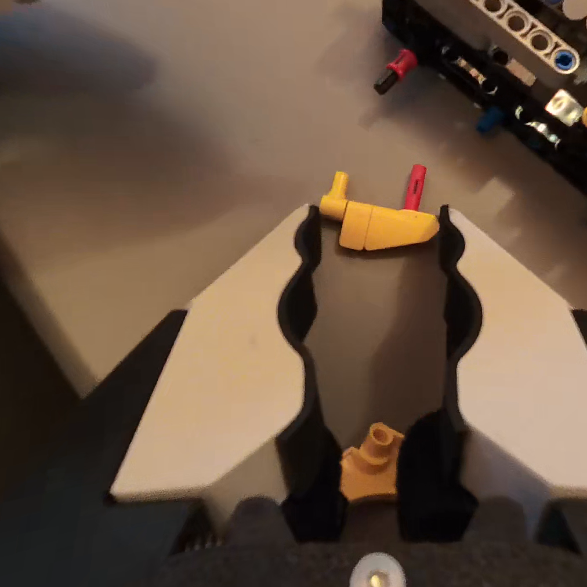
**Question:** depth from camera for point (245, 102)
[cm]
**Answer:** 16.2 cm

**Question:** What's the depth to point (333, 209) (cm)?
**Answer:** 14.6 cm

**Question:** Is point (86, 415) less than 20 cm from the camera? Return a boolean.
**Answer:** True

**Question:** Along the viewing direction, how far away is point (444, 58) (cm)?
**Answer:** 14.3 cm

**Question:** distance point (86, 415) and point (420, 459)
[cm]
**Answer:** 9.4 cm

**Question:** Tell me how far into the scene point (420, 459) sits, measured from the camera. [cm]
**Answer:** 13.8 cm

